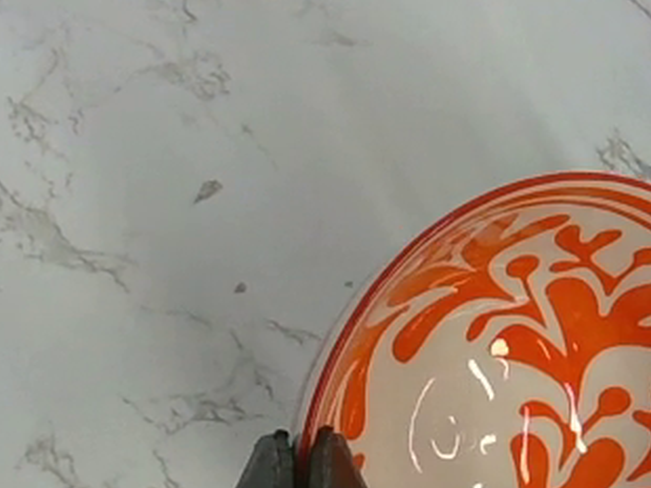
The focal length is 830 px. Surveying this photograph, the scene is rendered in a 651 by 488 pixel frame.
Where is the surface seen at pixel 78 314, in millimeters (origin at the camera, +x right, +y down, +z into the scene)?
(-90, 26, 299)

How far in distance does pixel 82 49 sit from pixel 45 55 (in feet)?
0.047

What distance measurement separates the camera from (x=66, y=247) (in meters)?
0.304

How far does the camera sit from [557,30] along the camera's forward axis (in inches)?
12.64

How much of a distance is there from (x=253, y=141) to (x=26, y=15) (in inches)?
3.87

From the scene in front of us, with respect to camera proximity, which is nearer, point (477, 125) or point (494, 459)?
point (494, 459)

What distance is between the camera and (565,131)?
314 mm

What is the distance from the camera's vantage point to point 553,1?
323 mm

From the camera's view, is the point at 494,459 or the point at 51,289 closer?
the point at 494,459

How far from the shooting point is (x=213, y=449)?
0.291 meters

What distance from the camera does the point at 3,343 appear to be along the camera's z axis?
297 mm

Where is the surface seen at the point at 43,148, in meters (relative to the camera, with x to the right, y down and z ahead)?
(-0.105, -0.035, 0.310)

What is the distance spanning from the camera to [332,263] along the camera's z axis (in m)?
0.304

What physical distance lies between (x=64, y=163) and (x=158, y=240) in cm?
4.6

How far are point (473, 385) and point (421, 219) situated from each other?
12.2 cm

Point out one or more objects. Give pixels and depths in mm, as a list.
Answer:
- bowl (565, 400): 197 mm

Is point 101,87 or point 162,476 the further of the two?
point 101,87

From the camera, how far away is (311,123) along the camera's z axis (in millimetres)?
313
